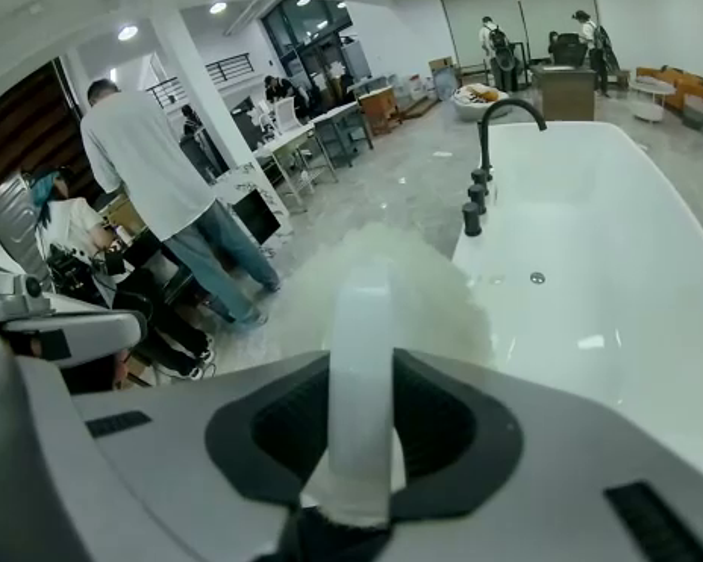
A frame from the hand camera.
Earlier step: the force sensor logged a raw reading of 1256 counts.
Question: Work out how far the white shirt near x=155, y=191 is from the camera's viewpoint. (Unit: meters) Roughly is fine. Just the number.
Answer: 0.9

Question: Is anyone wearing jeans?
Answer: Yes, a person standing on the left is wearing blue jeans.

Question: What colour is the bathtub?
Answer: White

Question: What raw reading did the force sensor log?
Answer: The force sensor logged 1256 counts.

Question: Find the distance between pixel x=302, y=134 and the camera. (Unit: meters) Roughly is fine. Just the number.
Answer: 2.2

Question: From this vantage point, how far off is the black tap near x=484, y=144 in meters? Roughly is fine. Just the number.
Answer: 0.6

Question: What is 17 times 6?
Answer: 17 times 6 is 102.

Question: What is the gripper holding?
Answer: It is holding a pale, upright handle-like piece with something fuzzy and pale at its far end.

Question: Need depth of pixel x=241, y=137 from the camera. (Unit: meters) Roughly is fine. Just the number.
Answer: 1.9

